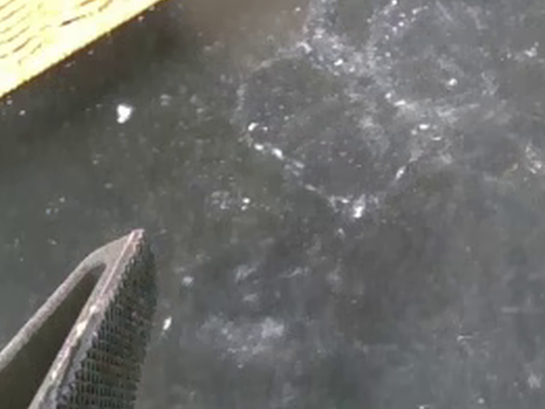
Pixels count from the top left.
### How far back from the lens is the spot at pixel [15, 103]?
252 mm

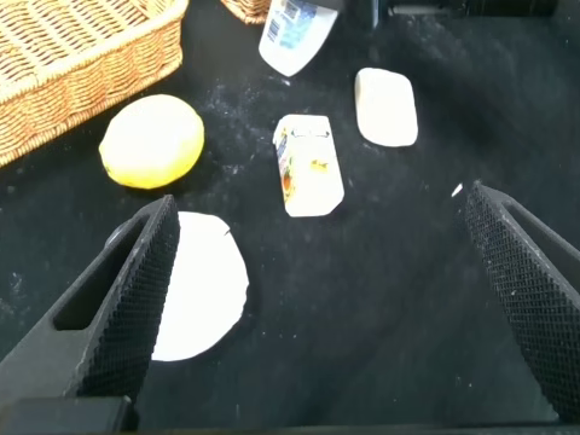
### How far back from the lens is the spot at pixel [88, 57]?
275 mm

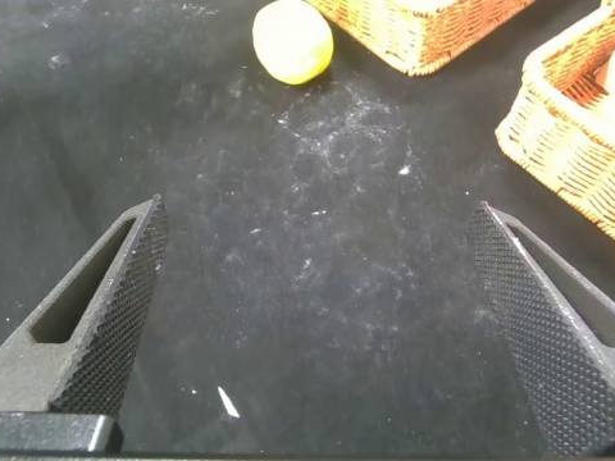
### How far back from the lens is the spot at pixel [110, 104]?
407 mm

